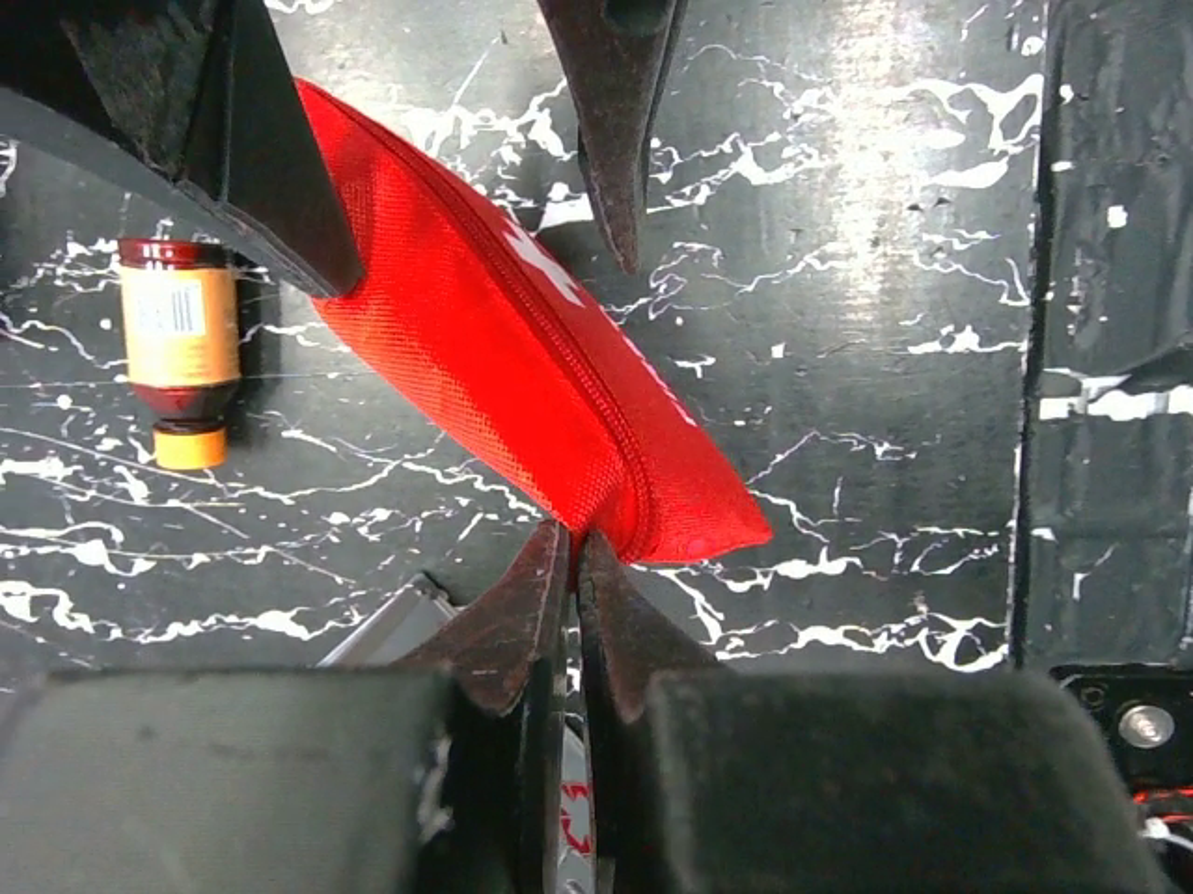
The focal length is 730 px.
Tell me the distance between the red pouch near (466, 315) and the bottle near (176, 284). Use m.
0.195
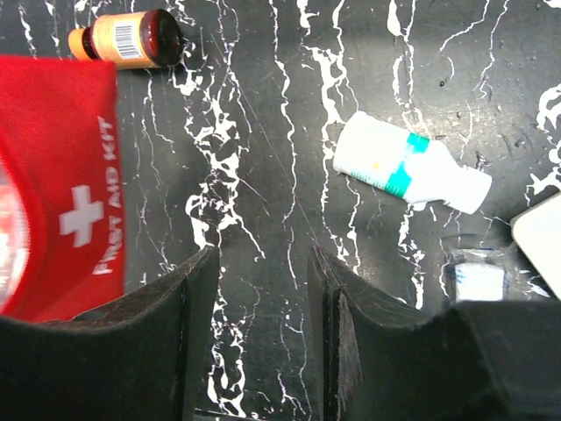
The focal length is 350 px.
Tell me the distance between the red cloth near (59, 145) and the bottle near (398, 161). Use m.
0.195
